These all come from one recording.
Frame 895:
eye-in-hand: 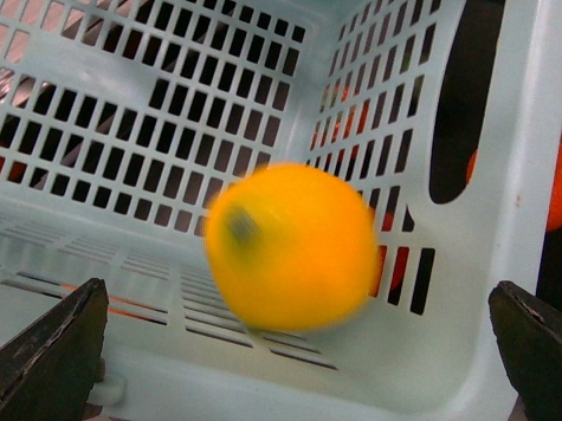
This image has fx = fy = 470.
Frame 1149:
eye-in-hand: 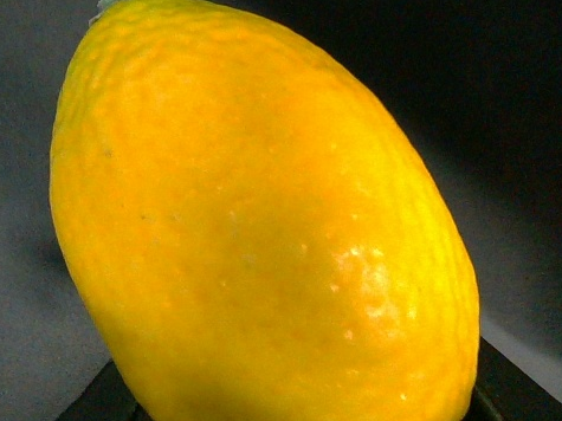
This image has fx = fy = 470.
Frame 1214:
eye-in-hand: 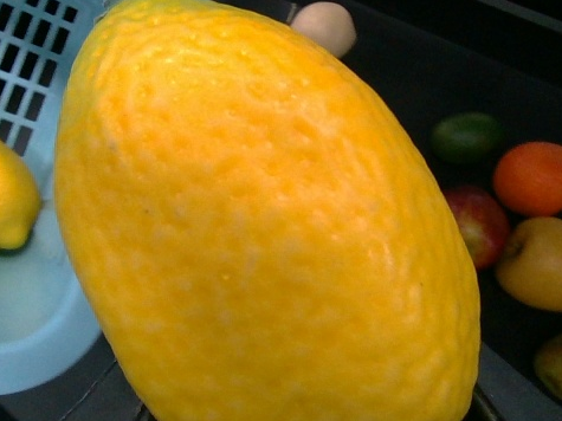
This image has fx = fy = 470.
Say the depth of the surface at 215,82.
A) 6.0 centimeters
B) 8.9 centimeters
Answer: A
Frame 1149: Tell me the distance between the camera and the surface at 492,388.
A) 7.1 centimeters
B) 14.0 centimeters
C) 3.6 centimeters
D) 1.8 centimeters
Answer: A
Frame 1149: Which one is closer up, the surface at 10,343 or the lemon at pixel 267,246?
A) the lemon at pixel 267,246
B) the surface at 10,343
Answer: A
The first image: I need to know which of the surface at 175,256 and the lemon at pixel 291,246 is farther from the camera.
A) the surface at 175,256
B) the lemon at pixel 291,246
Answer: A
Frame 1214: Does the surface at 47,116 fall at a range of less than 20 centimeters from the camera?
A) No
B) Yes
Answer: A
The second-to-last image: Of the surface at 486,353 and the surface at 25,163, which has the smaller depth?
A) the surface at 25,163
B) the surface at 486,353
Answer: B
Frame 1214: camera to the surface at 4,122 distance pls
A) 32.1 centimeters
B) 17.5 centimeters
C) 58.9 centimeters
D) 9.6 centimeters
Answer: A
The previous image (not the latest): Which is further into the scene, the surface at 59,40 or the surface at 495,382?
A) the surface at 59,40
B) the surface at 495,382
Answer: A
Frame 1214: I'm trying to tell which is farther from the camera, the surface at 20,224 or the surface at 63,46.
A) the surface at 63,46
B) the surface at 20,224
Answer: A
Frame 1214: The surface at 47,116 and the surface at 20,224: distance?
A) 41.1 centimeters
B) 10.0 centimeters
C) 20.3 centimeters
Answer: B
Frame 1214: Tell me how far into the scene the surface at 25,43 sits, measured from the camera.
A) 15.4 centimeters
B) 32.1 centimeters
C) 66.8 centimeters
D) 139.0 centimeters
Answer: B
